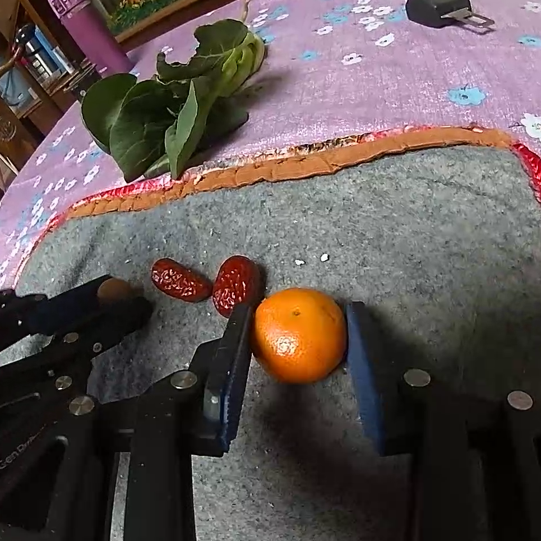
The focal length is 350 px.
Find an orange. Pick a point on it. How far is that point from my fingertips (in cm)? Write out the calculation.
Where the fingertips would meet: at (294, 322), depth ≈ 12.9 cm
Orange: at (299, 335), depth ≈ 10.4 cm
Forward = object depth - fingertip depth = 10.4 - 12.9 = -2.5 cm
Right of the fingertips ≈ 0.1 cm
Down from the fingertips ≈ -0.3 cm
Total distance = sqrt(forward^2 + right^2 + down^2) = sqrt((-2.5)^2 + 0.1^2 + (-0.3)^2) = 2.5 cm
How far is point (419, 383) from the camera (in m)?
0.07
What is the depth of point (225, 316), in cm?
13.9
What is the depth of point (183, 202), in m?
0.20
